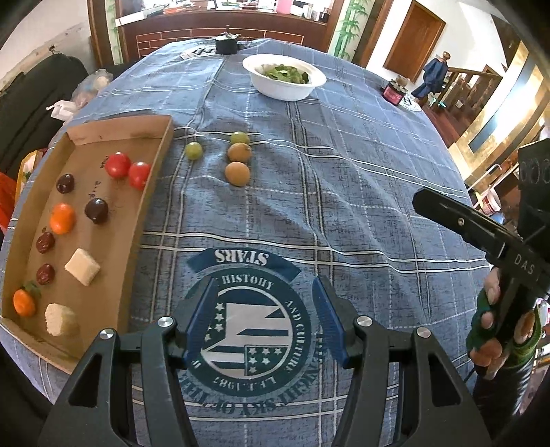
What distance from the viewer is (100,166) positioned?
217mm

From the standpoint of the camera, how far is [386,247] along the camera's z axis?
8.99 inches

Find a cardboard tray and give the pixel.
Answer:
(154, 165)

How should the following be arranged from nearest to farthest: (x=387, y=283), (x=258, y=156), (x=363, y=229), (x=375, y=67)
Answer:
(x=387, y=283) → (x=363, y=229) → (x=258, y=156) → (x=375, y=67)

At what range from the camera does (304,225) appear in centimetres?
21.8

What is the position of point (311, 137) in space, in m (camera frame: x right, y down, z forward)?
(0.068, -0.129, 0.284)

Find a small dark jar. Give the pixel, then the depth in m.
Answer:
(395, 92), 0.415 m

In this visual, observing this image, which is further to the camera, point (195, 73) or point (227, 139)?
point (195, 73)

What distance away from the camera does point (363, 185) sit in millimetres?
258

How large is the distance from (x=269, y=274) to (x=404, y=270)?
0.555 ft

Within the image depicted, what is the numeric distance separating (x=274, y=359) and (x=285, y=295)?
0.061 metres

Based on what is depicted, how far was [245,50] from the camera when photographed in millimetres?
433

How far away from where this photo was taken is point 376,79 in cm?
46.7

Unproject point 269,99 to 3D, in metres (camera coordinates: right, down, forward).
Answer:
(0.009, -0.224, 0.328)

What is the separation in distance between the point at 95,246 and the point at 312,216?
0.243 m

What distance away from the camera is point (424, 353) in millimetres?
50

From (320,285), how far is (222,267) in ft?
0.352

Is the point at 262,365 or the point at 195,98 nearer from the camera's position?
the point at 262,365

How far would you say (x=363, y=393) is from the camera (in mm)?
42
